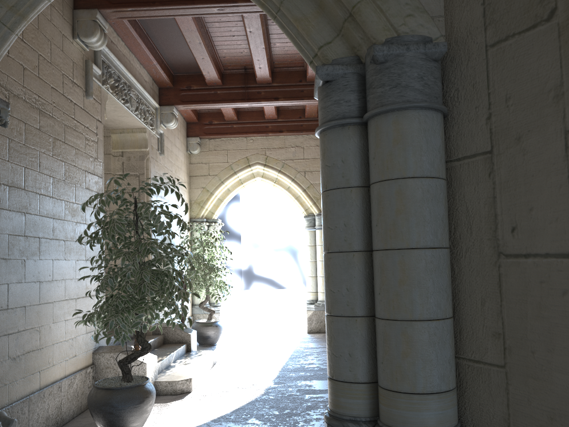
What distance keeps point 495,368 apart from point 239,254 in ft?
26.0

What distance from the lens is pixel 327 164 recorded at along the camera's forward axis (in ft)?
6.22

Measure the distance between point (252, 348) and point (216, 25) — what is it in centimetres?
367

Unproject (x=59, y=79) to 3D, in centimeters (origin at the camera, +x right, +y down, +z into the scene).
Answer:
(-154, -92, 353)

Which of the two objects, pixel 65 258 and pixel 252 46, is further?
pixel 252 46

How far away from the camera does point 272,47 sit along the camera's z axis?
5.51 m

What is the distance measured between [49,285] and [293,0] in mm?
2373

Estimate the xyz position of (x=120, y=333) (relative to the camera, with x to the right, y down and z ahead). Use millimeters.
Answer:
(-963, 705, 2950)

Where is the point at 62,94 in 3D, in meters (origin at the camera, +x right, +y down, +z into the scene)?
(-1.54, -0.82, 3.56)

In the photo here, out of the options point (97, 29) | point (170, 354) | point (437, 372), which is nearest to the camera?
point (437, 372)

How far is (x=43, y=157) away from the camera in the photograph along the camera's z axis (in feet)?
10.7

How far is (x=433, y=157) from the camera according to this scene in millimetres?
1683

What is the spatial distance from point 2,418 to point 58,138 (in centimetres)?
196

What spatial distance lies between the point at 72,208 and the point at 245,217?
5848 millimetres

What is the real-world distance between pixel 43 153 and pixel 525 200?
2865 millimetres

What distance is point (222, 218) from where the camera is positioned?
372 inches

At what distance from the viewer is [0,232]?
8.97ft

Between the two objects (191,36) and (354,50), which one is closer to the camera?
(354,50)

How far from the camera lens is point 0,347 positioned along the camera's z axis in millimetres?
2670

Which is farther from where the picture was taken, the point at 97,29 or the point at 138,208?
the point at 97,29

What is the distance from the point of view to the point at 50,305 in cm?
323

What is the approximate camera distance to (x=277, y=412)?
11.2 feet

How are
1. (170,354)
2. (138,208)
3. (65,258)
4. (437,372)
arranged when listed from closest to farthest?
1. (437,372)
2. (138,208)
3. (65,258)
4. (170,354)
